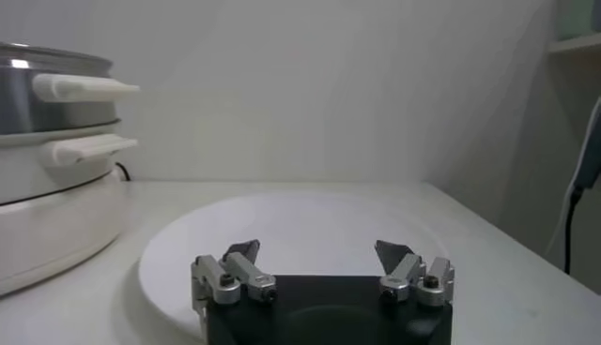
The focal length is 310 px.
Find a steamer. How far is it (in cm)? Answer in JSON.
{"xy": [46, 95], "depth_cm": 27.1}
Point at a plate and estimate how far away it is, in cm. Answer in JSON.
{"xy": [300, 225], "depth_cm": 43.7}
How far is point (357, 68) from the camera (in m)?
0.624
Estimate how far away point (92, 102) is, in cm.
32.8
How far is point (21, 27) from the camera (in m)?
0.584
